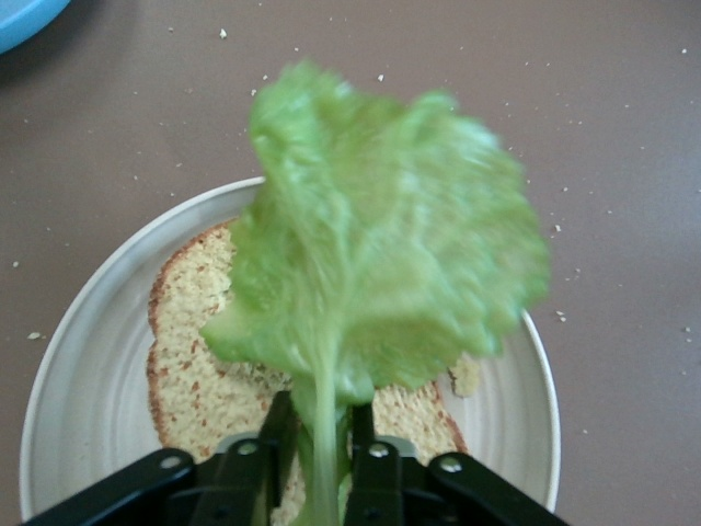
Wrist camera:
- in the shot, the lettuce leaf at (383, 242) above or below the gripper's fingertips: above
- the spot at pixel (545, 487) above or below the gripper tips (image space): below
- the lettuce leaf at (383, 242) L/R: right
